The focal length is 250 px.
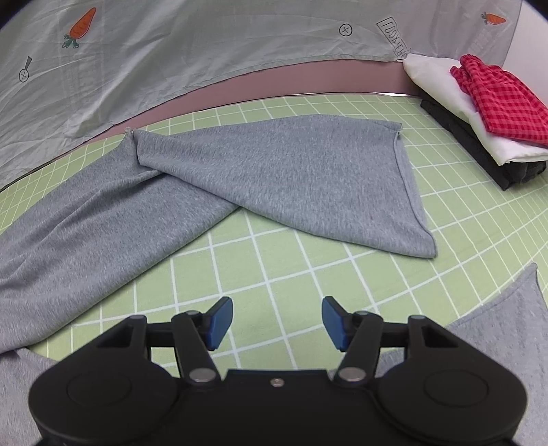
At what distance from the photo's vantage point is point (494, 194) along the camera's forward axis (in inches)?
10.94

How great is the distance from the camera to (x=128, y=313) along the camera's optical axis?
18.0 centimetres

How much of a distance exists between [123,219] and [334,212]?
0.212m

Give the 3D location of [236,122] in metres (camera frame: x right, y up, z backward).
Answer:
(-0.061, 0.164, -0.337)

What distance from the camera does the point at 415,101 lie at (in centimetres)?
42.8

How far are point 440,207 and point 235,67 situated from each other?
0.362 m

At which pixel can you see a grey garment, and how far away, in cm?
[281,178], 25.7 cm

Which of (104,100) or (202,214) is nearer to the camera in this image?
(202,214)

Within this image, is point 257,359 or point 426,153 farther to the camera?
point 426,153

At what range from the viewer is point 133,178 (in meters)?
0.244

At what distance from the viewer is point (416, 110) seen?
0.400 metres

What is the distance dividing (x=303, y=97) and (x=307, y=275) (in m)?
0.328

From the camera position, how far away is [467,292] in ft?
0.638

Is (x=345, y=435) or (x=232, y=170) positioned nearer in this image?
(x=345, y=435)

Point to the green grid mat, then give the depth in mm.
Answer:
(274, 274), 206 mm

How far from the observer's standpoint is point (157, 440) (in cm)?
3.2

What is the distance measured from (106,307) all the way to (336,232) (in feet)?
0.712

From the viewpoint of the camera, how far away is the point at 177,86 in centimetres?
32.9

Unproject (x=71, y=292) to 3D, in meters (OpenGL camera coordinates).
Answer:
(-0.195, -0.052, -0.176)
